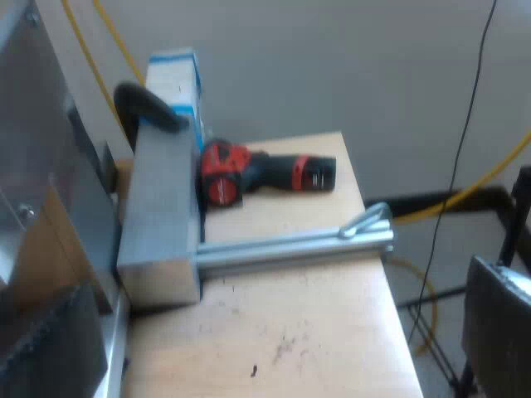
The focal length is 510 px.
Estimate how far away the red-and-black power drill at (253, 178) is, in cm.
70.9
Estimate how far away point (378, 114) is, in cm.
135.5
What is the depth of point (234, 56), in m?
1.210
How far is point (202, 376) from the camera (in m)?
0.536
